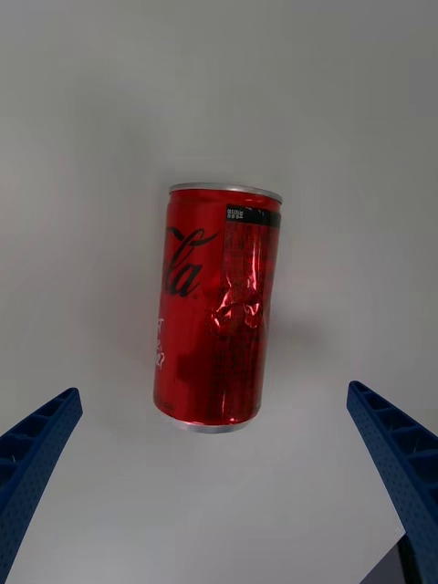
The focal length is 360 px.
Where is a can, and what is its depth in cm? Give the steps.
Location: (219, 260)
Edge pixels: (205, 432), (226, 184)
Apparent span = √((226 - 205)² + (432 - 184)²) = 249 px
Actual span ≈ 10.1 cm
Distance from the camera = focal length · actual span / apparent span = 360 · 10.1 / 249 = 14.6 cm
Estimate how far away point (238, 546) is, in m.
0.211
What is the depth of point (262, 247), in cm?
14.5
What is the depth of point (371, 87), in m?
0.180
